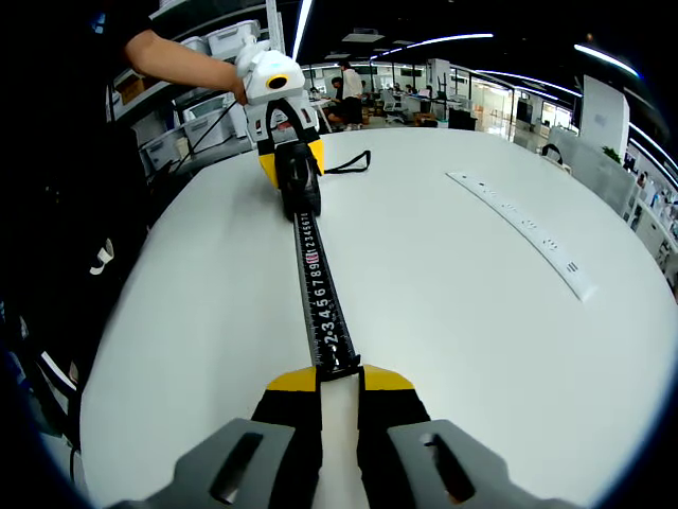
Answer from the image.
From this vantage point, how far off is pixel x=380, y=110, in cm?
436.6 cm

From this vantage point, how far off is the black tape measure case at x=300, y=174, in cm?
22.7 cm

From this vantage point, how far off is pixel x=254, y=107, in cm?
23.1 cm

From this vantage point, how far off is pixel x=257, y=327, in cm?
15.9 cm

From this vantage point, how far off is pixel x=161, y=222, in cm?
34.0 cm

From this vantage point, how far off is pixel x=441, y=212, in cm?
24.8 cm

